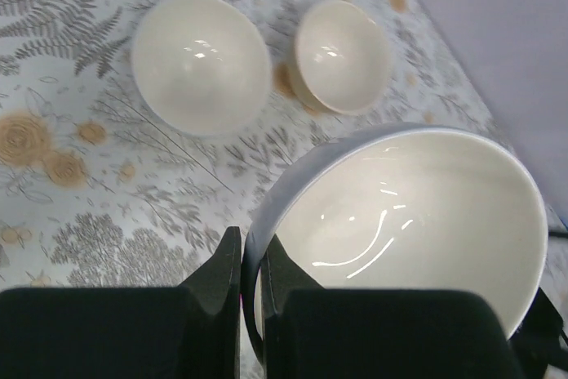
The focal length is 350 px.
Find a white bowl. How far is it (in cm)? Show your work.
Pixel: (199, 52)
Endpoints: (132, 64), (269, 64)
Span in pixels = 269 − 132 = 137 px
Physical span ≈ 12.2 cm
Depth = focal length × physical span ÷ span in pixels = 350 × 12.2 ÷ 137 = 31.2 cm
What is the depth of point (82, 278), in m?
0.302
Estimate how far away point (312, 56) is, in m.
0.385
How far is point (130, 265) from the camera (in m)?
0.319
